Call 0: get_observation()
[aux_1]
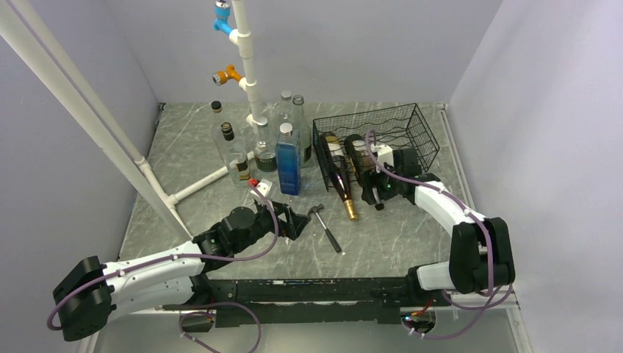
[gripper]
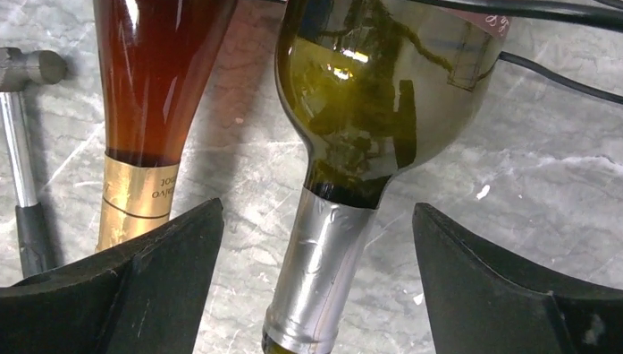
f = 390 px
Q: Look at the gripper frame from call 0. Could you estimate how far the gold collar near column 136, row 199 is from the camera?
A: ~16.5 centimetres
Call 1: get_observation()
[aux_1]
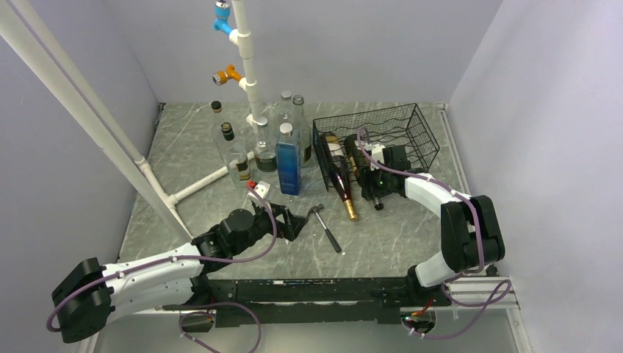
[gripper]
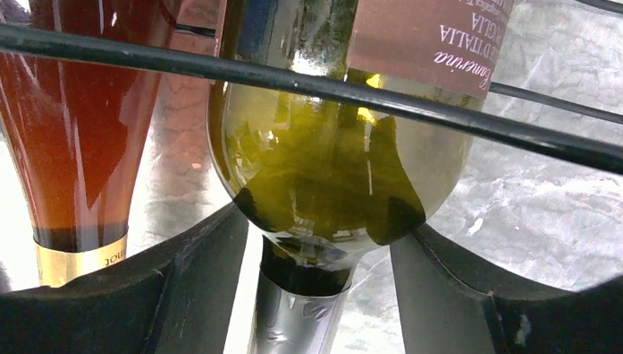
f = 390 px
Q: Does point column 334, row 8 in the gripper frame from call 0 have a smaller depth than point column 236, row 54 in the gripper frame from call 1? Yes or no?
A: No
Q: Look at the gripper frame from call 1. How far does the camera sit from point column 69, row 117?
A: ~11.8 centimetres
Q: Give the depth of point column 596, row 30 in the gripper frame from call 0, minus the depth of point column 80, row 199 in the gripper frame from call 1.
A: 3.1 centimetres
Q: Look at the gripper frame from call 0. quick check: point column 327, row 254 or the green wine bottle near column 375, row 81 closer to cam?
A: The green wine bottle near column 375, row 81
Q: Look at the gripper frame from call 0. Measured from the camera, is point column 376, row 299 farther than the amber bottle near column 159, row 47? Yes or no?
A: Yes
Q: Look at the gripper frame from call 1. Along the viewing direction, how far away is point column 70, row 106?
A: ~11.7 centimetres
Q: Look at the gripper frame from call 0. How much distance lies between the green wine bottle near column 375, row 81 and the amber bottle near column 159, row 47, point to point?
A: ~8.3 centimetres
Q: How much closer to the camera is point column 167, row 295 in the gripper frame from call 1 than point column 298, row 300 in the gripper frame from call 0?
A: 6.3 centimetres
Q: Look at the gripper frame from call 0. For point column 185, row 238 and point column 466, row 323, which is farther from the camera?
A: Point column 185, row 238
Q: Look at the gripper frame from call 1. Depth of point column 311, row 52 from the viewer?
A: ~7.8 centimetres
